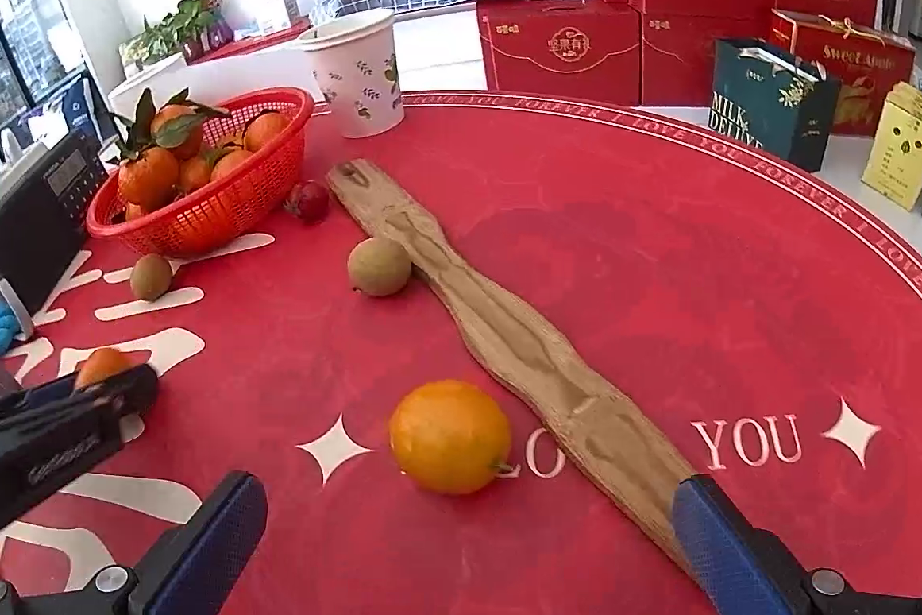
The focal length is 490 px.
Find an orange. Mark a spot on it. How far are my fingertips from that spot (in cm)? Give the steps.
Where the fingertips would meet: at (471, 469), depth ≈ 12.9 cm
Orange: at (451, 435), depth ≈ 13.4 cm
Ahead = object depth - fingertip depth = 13.4 - 12.9 = 0.5 cm
Right of the fingertips ≈ -0.5 cm
Down from the fingertips ≈ -0.9 cm
Straight-line distance = √(ahead² + right² + down²) = √(0.5² + (-0.5)² + (-0.9)²) = 1.1 cm
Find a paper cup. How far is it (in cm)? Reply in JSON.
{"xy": [349, 51], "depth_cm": 27.9}
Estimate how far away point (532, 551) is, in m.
0.137
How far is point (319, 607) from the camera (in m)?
0.132
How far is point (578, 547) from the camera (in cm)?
13.5
